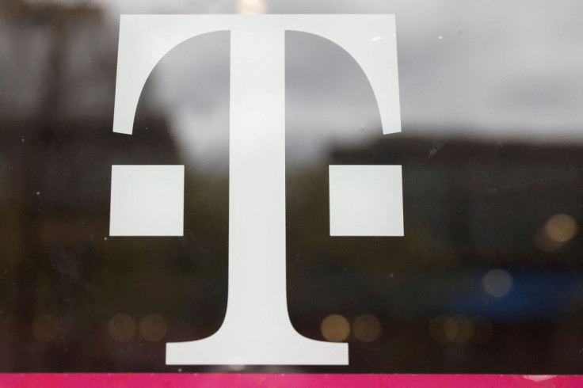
The camera depth at the white square located at [366, 200] is 49 cm.
The vertical stroke of letter t lies at roughly 49 cm from the camera.
The range from the camera to pixel [546, 184] is 49 cm.
Along the camera's viewing axis, pixel [231, 97] is 50 cm out.
